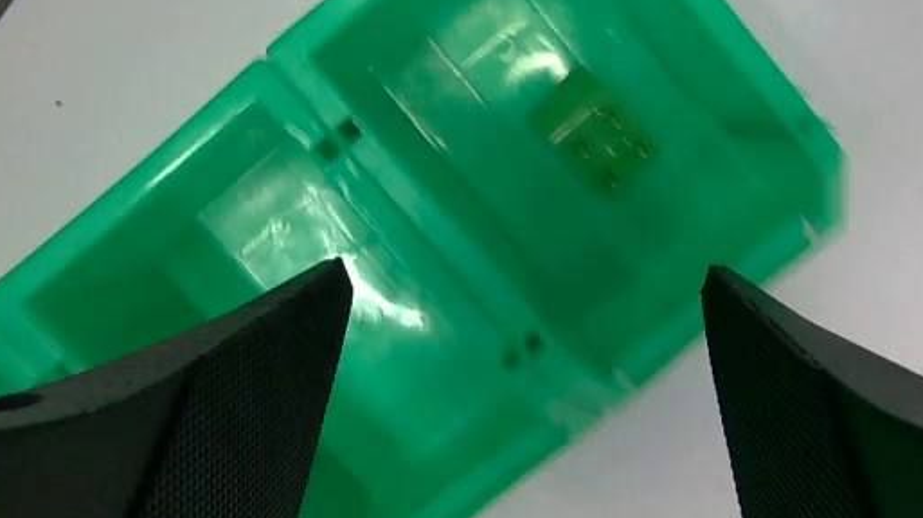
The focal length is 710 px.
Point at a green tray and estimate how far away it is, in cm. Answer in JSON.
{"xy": [528, 123], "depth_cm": 29.6}
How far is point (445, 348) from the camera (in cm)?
30.6
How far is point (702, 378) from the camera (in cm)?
31.6
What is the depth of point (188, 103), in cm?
29.5
